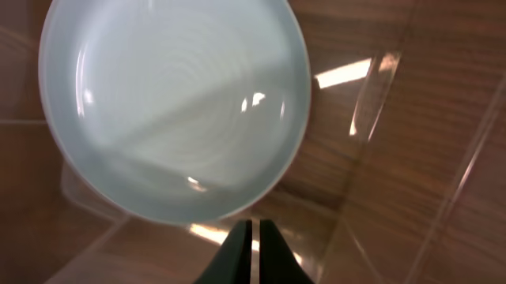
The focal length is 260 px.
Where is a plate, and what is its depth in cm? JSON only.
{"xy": [175, 80], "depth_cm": 19.7}
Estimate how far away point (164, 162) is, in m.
0.21
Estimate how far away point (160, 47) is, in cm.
19.3
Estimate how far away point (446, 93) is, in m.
0.17
